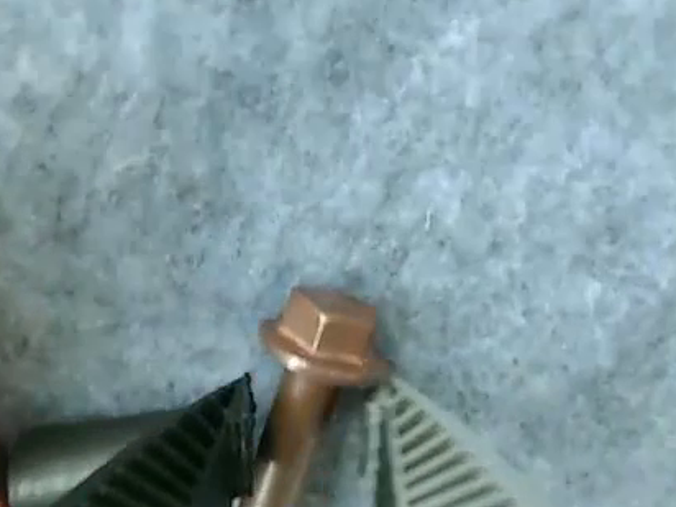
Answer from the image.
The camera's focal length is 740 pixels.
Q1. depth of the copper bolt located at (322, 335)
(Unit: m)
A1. Roughly 0.108 meters from the viewpoint.

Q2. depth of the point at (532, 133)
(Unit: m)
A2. Roughly 0.112 meters from the viewpoint.

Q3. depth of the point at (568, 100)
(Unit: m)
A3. Roughly 0.110 meters from the viewpoint.

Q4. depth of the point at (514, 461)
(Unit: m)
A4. Roughly 0.131 meters from the viewpoint.

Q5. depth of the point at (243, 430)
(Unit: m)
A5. Roughly 0.113 meters from the viewpoint.

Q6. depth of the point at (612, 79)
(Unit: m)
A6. Roughly 0.109 meters from the viewpoint.

